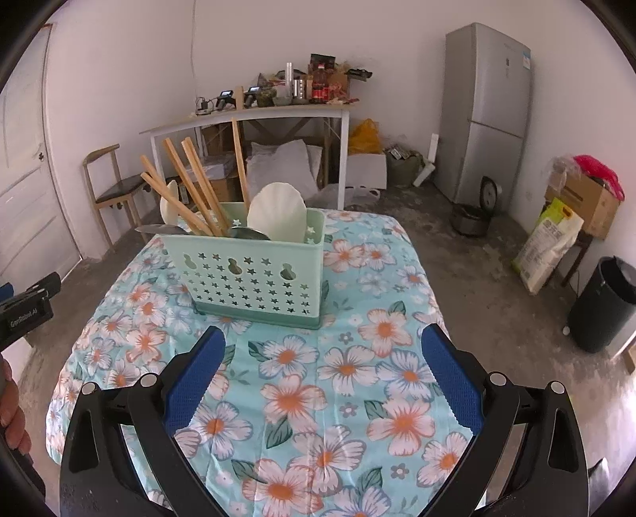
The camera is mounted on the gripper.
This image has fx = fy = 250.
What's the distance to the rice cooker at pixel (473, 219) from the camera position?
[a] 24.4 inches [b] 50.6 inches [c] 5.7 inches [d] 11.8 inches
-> b
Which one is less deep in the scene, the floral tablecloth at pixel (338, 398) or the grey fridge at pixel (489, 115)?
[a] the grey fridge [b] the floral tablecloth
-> b
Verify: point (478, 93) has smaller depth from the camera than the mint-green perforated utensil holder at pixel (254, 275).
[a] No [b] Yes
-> a
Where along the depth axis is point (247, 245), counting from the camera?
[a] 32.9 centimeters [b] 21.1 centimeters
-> b
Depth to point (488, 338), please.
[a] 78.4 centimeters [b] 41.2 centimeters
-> a
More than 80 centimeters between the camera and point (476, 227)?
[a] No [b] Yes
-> b
